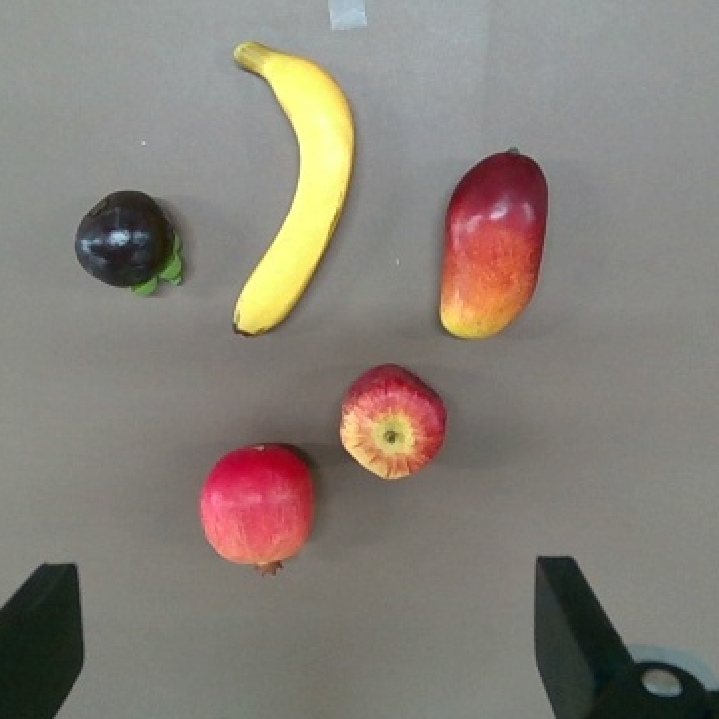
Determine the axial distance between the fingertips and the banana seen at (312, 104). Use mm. 336 millimetres in the pointing direction.
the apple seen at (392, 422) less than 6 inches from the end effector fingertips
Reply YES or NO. NO
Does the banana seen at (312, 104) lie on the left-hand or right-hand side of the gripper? Left for the banana seen at (312, 104).
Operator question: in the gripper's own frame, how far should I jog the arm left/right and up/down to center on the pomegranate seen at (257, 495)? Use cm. Move 5.7 centimetres left and 10.0 centimetres down.
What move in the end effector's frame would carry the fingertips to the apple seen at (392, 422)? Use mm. Move 29 millimetres right, 51 millimetres down and 316 millimetres forward.
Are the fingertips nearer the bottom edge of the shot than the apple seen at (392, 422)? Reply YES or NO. YES.
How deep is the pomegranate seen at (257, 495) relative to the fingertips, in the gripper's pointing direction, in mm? 322 millimetres from the fingertips.
